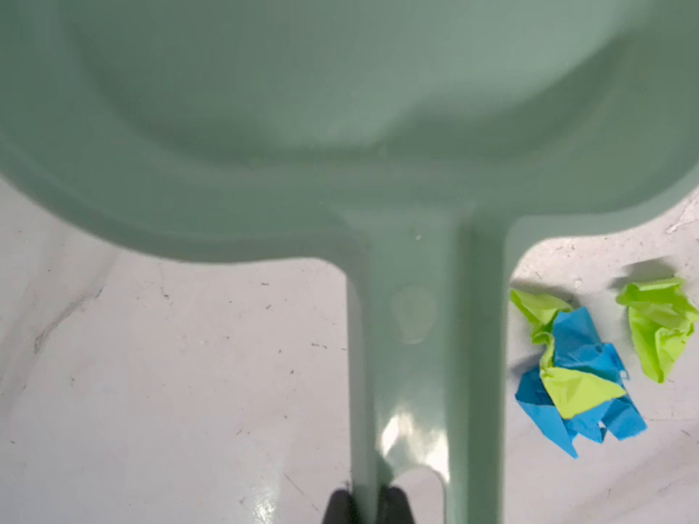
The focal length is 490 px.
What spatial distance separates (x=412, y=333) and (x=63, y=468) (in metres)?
0.24

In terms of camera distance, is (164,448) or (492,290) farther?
(164,448)

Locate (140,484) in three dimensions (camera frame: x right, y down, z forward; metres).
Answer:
(-0.104, 0.103, 0.254)

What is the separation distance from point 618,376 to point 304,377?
0.12m

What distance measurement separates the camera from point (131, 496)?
258 mm

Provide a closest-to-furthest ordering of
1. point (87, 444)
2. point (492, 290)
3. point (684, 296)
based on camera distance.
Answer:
1. point (492, 290)
2. point (684, 296)
3. point (87, 444)

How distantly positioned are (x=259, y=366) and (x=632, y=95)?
169 millimetres

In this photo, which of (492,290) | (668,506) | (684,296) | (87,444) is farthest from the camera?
(87,444)

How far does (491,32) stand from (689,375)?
0.17 m

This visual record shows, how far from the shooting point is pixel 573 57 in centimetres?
10.3

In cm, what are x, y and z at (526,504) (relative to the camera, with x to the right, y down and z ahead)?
(8.4, 10.7, 23.2)

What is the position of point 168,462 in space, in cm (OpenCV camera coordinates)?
(-8.7, 9.0, 24.5)

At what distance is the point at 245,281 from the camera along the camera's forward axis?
19.9 centimetres

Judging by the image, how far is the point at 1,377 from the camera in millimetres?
234

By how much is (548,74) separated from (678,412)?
0.17 meters

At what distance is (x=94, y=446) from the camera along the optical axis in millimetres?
246

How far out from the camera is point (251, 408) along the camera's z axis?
0.23 metres

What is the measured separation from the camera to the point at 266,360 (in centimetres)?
21.3

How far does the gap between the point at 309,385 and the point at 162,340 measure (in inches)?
2.58

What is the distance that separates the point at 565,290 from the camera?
185mm

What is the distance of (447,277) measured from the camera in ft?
0.28

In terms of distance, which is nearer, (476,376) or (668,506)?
(476,376)
